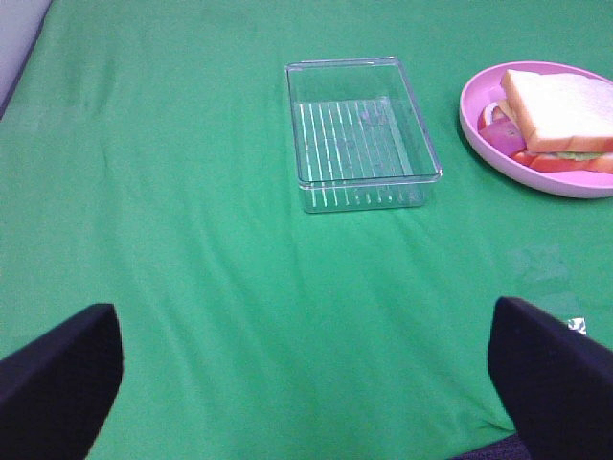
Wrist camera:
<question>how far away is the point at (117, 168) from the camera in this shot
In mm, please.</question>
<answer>500</answer>
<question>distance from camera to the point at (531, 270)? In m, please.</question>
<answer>0.427</answer>
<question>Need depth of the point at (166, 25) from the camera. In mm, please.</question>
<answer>680</answer>
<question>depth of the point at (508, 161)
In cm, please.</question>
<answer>47.3</answer>
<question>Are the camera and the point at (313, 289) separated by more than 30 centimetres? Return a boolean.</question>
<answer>true</answer>
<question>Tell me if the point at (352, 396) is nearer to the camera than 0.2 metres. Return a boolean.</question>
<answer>false</answer>
